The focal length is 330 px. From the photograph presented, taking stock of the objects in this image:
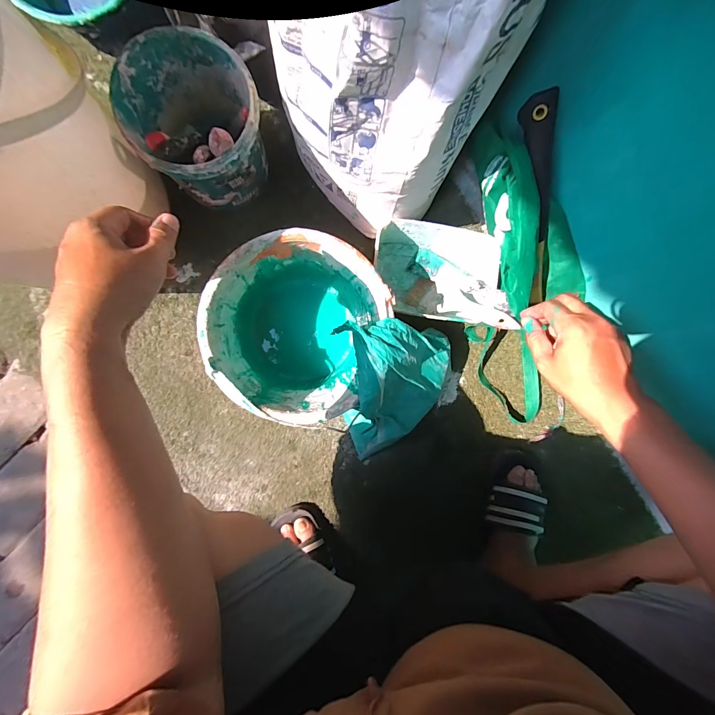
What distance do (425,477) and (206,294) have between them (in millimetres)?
479

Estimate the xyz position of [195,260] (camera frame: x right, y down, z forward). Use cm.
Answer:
(-27.7, -16.6, 57.0)

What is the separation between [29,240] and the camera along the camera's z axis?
1.119 ft

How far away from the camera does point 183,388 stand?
564mm

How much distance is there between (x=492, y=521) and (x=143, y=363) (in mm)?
654

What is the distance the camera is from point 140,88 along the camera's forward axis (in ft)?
1.409

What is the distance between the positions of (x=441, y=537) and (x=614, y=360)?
1.447 feet

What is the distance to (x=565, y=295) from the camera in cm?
35.9

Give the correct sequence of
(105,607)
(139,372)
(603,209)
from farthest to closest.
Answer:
(139,372), (603,209), (105,607)

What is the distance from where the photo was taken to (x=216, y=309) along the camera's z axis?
0.425 m

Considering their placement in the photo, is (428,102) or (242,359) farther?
(242,359)

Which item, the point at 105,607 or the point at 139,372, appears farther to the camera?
the point at 139,372

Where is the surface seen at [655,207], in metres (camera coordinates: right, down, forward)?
(0.364, -0.183, 0.397)

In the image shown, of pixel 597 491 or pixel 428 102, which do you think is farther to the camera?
pixel 597 491

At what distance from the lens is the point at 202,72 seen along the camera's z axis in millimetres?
454

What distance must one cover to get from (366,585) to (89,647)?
489 mm

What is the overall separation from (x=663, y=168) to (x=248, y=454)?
0.693 m

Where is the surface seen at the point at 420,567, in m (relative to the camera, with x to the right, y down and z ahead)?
(0.112, 0.372, 0.590)

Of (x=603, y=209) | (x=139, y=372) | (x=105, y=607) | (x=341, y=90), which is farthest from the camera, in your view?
(x=139, y=372)

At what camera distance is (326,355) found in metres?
0.562

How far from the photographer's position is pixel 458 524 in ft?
1.965

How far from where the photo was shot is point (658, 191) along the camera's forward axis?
1.265ft

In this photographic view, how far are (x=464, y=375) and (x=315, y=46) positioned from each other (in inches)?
19.73
